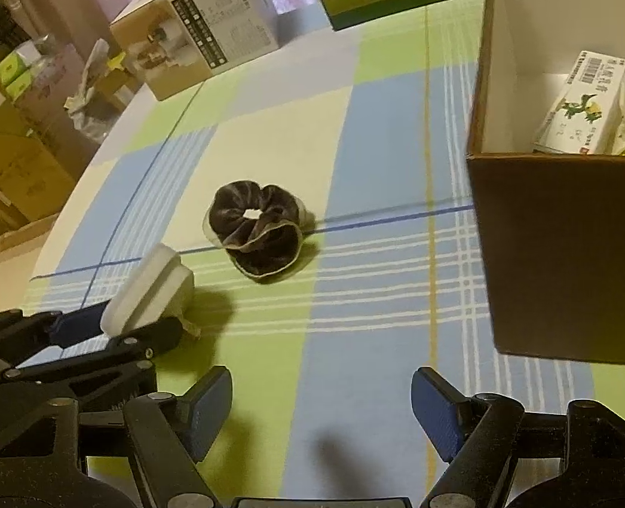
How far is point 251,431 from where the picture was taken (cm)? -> That's 22.0cm.
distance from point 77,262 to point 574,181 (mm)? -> Around 421mm, point to point.
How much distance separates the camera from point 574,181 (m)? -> Roughly 0.103m.
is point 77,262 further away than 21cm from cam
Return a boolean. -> True
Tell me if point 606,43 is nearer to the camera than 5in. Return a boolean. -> False
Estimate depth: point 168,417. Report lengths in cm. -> That's 9.2cm.
